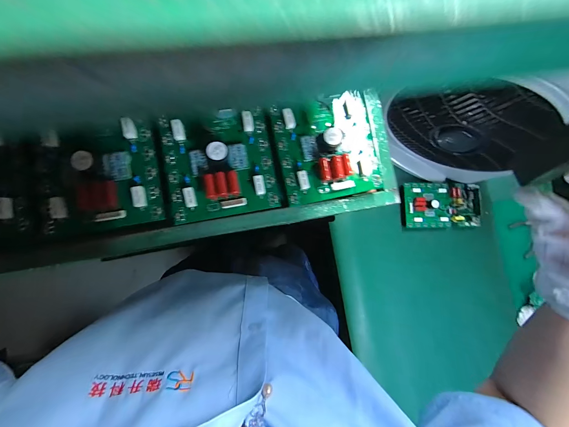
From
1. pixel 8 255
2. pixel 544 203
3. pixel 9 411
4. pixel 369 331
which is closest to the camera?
pixel 544 203

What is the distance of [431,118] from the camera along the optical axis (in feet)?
1.804

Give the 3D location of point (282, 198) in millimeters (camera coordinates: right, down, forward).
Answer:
(-3, -19, 330)

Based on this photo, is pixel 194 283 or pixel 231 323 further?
pixel 194 283

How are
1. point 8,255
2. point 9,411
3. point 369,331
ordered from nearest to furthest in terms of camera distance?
point 9,411, point 8,255, point 369,331

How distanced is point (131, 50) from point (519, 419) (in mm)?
562

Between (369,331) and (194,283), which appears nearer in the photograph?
(194,283)

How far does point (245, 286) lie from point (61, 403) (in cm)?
18.9

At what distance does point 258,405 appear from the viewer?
0.208 metres

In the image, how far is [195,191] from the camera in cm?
31.3

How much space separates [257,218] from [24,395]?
0.258 meters

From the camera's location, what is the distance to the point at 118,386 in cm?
22.9

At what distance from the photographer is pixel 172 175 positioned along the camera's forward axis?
12.35 inches

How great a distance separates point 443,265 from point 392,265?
13.3 centimetres

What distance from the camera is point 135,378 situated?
0.767 ft

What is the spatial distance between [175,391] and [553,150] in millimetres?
325

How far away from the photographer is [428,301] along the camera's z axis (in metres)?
0.757

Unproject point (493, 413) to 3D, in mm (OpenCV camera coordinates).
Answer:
(219, 210, 280)

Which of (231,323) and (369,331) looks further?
(369,331)

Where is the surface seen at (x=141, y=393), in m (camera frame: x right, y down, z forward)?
(-0.119, 0.151, 0.223)

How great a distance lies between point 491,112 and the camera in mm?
474

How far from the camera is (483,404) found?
0.292m

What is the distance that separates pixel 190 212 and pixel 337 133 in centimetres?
19.5
